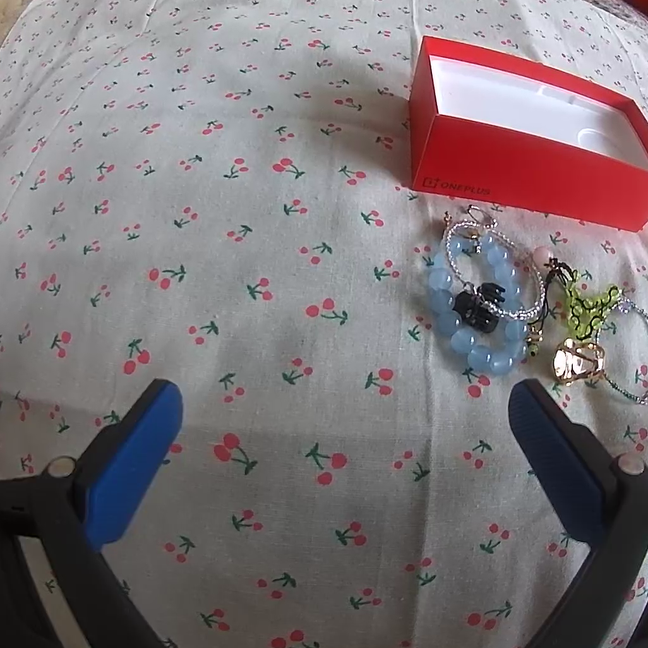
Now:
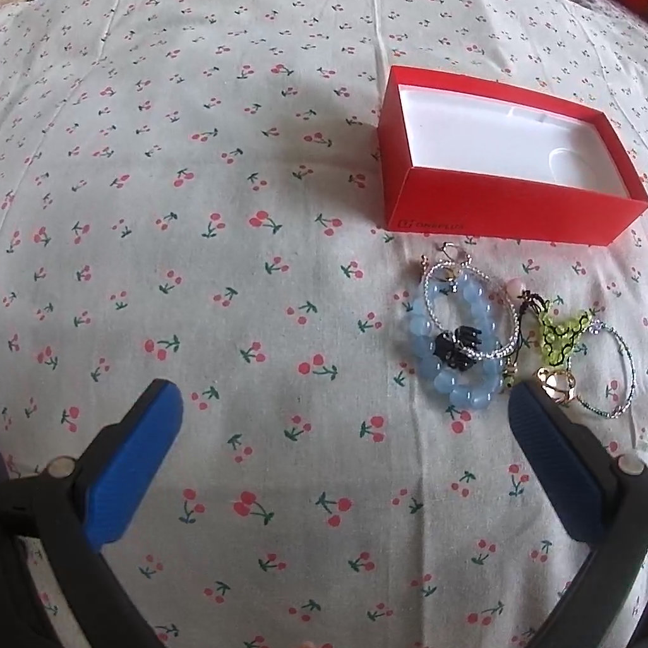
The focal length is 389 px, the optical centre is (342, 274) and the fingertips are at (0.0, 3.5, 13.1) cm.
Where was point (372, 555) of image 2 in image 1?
[365, 526]
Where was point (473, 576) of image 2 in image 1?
[479, 566]
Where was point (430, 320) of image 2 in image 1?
[451, 273]
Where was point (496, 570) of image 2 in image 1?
[507, 562]
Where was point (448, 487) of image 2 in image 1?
[459, 455]
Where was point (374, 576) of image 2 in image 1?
[363, 553]
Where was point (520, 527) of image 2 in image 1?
[537, 513]
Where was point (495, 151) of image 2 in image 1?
[523, 121]
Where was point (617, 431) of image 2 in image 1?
[647, 417]
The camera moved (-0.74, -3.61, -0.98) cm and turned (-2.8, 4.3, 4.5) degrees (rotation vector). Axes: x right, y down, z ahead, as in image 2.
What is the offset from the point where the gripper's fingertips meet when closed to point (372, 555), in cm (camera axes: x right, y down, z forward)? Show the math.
Same point in image 1: (365, 526)
Lens distortion: too large to triangulate
Depth ≈ 13.9 cm
Right of the camera ≈ 1.4 cm
Down from the camera ≈ 12.4 cm
From the fingertips = (right, down, depth) - fingertips = (1.4, 12.4, 13.9) - (0.0, 3.5, 13.1) = (1.4, 8.9, 0.8) cm
Is that point where the fingertips would close? no
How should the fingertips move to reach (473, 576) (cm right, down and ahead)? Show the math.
Same point in image 1: (479, 566)
Lens distortion: too large to triangulate
Depth ≈ 13.4 cm
Right of the camera ≈ 6.2 cm
Down from the camera ≈ 14.2 cm
From the fingertips = (right, down, depth) - fingertips = (6.2, 14.2, 13.4) - (0.0, 3.5, 13.1) = (6.2, 10.7, 0.3) cm
Is that point where the fingertips would close? no
